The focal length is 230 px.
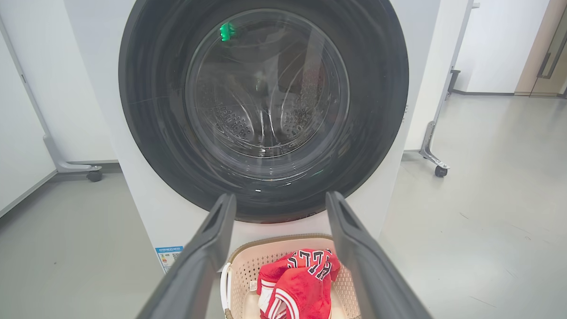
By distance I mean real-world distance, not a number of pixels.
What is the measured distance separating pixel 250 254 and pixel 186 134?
305 mm

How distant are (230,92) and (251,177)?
0.170m

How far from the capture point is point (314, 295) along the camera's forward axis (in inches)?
17.16

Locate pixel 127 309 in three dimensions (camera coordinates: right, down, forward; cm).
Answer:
(-36.5, 35.2, 52.4)

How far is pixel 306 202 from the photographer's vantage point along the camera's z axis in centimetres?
46.9

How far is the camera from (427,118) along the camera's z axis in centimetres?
113.3

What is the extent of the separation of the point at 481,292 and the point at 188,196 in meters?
0.745

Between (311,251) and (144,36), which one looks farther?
(311,251)

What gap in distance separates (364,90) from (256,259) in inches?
17.04

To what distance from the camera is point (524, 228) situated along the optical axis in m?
0.785

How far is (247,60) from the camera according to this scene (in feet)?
1.339

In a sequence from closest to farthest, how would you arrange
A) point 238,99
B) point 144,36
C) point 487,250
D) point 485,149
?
point 144,36
point 238,99
point 487,250
point 485,149

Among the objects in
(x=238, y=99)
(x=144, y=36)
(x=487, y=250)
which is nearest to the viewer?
(x=144, y=36)

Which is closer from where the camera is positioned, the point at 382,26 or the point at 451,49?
the point at 382,26

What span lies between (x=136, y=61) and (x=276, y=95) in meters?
0.238

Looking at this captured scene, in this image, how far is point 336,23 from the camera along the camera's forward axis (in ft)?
1.157

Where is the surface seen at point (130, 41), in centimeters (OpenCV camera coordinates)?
(-21.3, -16.4, 31.0)

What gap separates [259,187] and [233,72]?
0.220 metres

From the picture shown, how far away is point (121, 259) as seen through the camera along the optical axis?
64.1 cm

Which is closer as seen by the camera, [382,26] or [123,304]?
[382,26]

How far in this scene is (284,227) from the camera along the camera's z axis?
0.549 meters

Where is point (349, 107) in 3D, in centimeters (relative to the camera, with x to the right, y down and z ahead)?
(12.2, -9.4, 42.9)

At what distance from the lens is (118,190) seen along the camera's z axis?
0.924 metres
